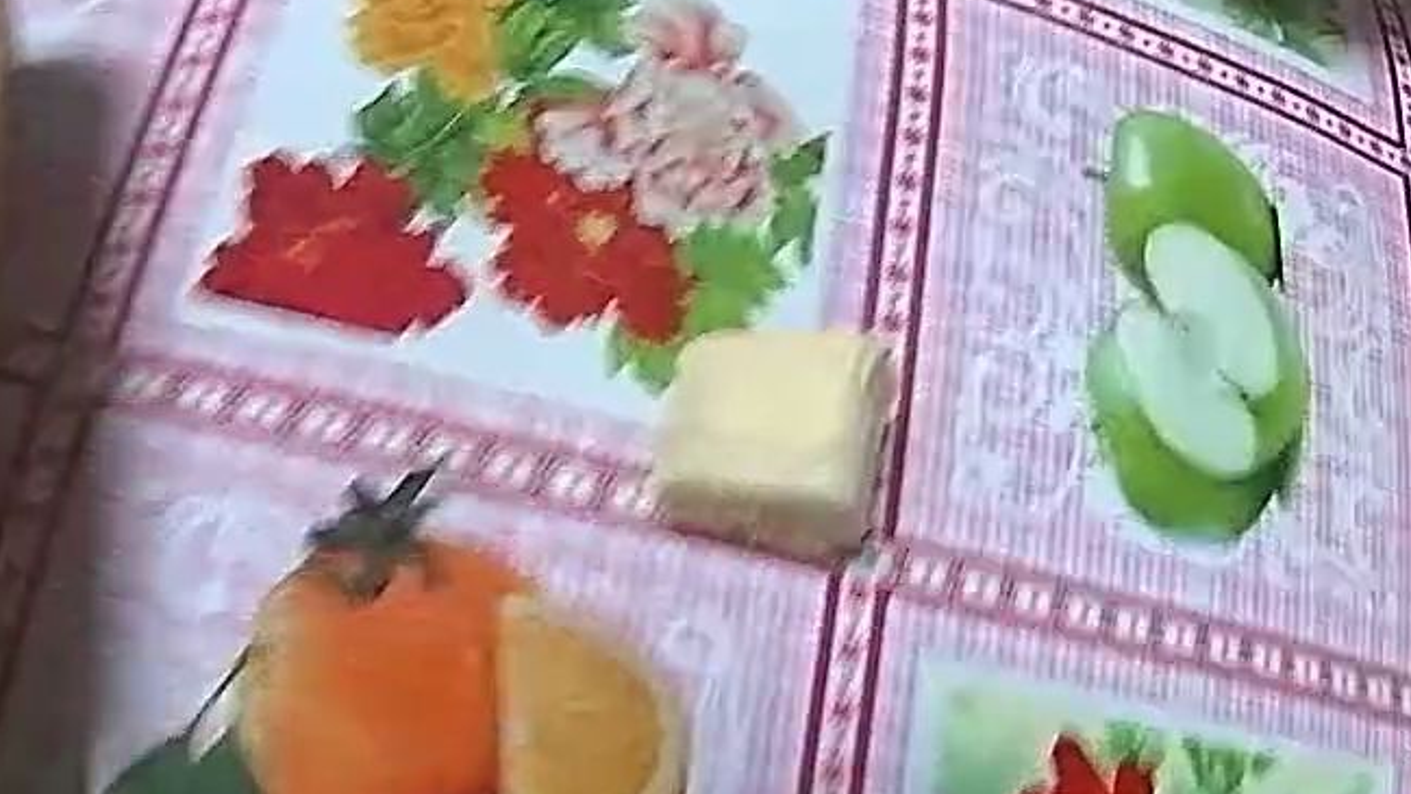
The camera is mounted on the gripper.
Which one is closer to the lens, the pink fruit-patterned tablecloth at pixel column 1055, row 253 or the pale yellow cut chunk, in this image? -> The pale yellow cut chunk, I think.
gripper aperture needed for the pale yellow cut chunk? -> I'd put it at 3.1 centimeters.
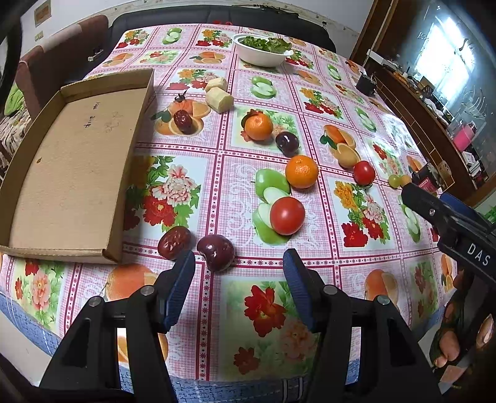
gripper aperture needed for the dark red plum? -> I'd put it at 2.4 centimeters.
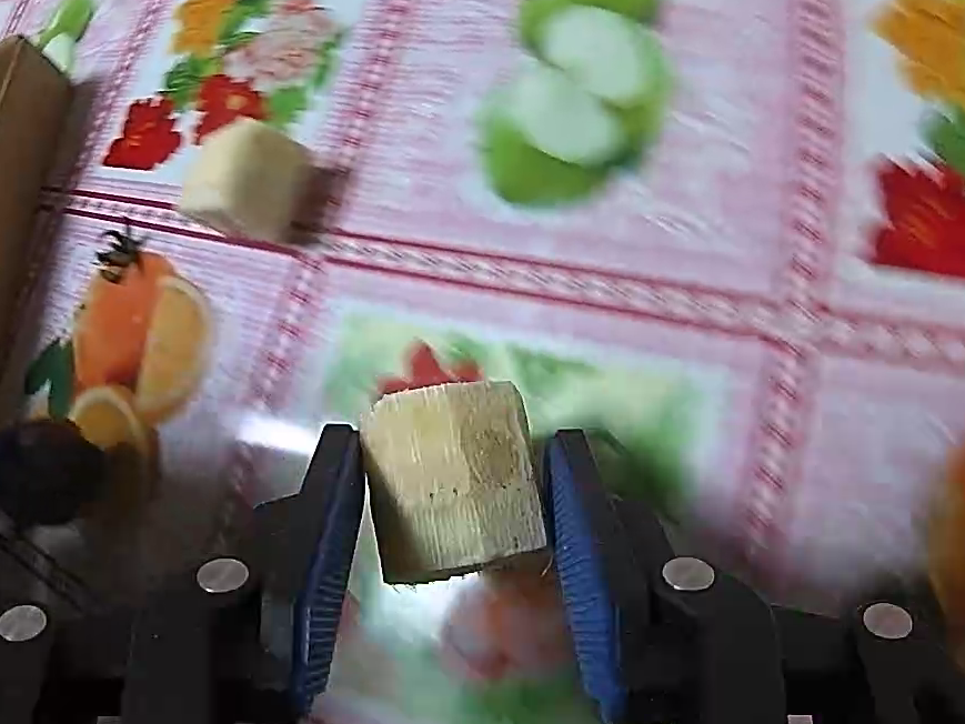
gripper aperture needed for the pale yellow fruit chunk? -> I'd put it at 2.8 centimeters.
